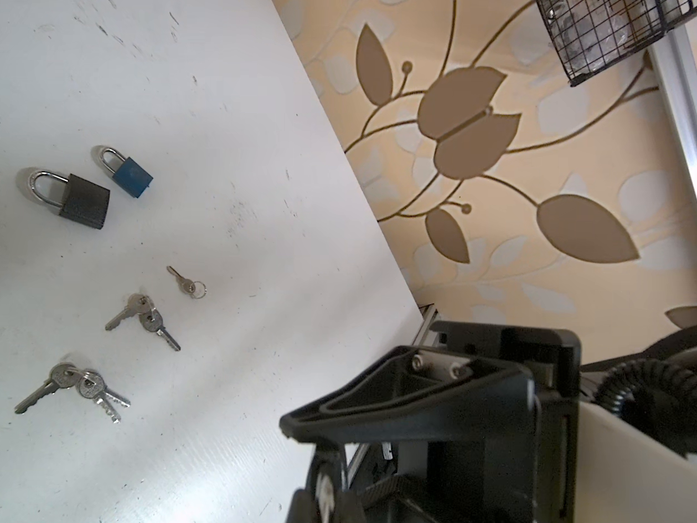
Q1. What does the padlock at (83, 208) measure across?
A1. 0.032 meters

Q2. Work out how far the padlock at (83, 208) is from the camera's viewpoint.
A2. 0.280 meters

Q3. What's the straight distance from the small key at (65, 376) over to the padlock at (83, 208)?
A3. 0.118 meters

